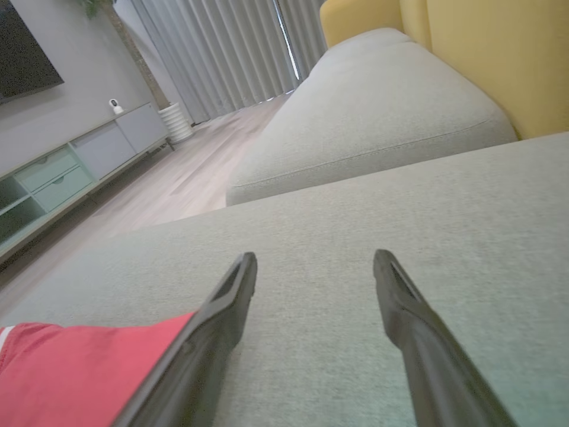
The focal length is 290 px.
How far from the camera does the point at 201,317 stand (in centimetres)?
7.9

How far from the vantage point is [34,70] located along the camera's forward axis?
92.56 inches

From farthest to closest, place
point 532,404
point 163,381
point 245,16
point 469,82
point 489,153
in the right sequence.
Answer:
point 245,16, point 469,82, point 489,153, point 532,404, point 163,381

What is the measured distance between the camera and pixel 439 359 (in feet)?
0.201

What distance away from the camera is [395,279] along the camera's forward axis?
0.087 meters

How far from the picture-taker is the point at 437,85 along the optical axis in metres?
0.587

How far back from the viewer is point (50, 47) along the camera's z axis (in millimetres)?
2569

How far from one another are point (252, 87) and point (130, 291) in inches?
147.27

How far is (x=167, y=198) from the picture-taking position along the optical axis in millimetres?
1884

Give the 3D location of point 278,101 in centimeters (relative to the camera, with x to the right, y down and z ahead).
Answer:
(-6.2, -123.9, 336.3)

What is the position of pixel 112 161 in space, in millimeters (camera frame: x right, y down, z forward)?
(-1384, -420, 2521)

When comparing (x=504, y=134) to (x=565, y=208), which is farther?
(x=504, y=134)

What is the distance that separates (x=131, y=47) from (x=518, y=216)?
3.689 m

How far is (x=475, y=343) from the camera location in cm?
12.9

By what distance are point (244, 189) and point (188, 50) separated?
3717 millimetres

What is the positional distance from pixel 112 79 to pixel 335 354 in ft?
11.970

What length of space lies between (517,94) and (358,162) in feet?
0.914

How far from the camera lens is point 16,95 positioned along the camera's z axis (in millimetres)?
2206

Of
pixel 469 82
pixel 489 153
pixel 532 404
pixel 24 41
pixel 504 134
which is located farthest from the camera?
pixel 24 41

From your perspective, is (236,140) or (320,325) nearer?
(320,325)

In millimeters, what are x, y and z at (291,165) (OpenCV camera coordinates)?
(15, -90, 561)

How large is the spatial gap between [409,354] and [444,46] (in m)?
1.212

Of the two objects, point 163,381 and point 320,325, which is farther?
point 320,325
